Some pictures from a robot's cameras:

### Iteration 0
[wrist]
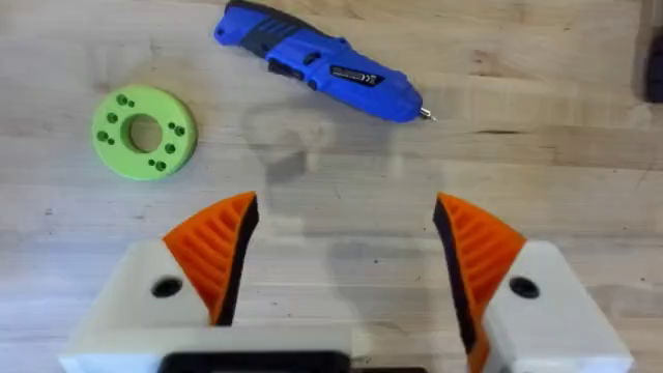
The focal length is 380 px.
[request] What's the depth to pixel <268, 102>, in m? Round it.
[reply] Maybe 0.39 m.

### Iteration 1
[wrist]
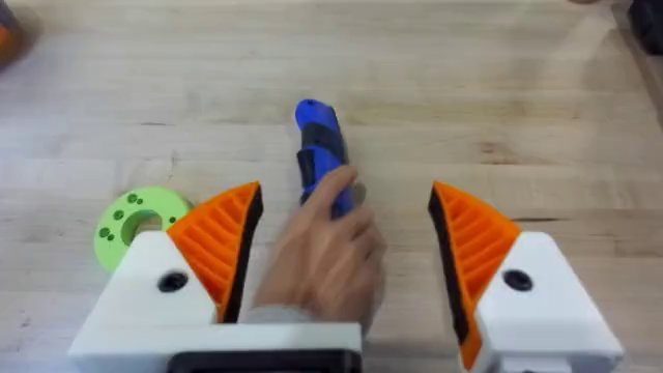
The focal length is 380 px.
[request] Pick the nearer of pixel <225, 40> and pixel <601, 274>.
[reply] Pixel <225, 40>, by the look of it.
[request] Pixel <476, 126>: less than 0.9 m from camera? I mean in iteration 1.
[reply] yes
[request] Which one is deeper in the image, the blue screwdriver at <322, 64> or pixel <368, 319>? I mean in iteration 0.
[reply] That's pixel <368, 319>.
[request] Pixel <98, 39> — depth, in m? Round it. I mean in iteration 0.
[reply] Maybe 0.36 m.
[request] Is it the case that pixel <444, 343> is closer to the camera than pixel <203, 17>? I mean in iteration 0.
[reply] no
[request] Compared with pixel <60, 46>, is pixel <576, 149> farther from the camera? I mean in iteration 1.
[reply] yes
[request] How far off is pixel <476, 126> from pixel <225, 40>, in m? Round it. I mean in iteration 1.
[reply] About 0.28 m, straight-line.
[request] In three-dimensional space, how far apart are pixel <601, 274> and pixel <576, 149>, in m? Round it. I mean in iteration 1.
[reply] I'd say 0.16 m.
